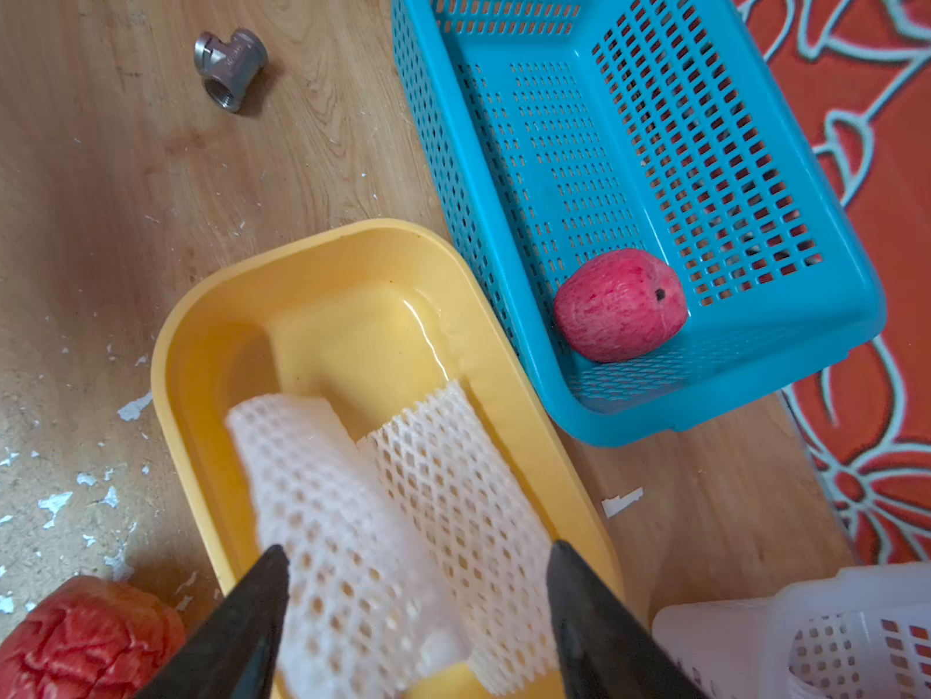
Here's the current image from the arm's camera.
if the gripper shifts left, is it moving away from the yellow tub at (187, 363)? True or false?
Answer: false
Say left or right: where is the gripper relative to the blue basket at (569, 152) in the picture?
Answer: left
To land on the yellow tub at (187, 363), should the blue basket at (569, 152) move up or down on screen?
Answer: down
